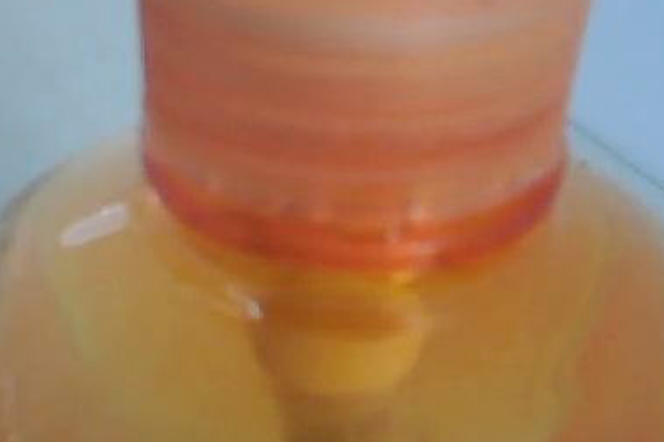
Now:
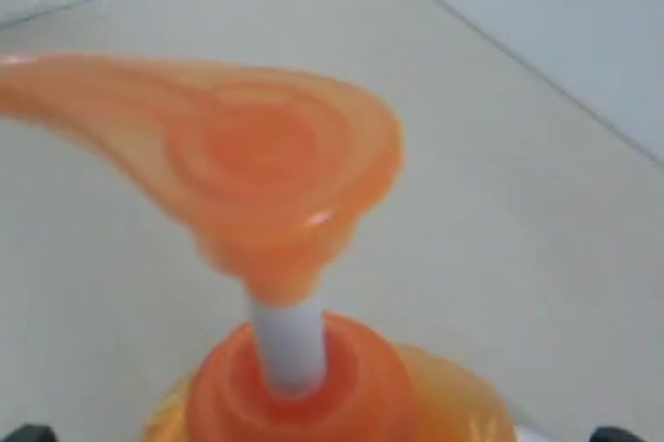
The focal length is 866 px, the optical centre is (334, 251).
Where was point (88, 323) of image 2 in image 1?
out of view
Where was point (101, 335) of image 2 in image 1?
out of view
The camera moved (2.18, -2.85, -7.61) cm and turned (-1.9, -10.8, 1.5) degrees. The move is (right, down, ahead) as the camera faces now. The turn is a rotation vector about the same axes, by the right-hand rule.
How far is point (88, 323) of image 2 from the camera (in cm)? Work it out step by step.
In image 1: out of view, so can't triangulate
Depth by eye ≈ 44.4 cm
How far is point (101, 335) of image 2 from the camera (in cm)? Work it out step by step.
In image 1: out of view, so can't triangulate
Depth by eye ≈ 43.8 cm
